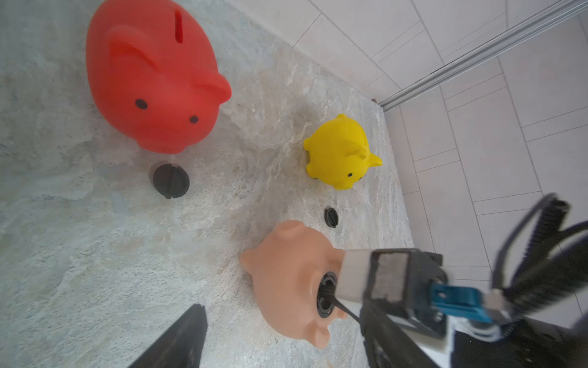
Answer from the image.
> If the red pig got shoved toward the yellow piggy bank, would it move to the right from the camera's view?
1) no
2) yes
2
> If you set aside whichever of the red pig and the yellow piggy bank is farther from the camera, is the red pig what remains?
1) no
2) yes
2
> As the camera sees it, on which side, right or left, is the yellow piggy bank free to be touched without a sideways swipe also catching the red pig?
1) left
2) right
2
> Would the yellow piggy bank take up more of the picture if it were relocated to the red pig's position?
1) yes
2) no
1
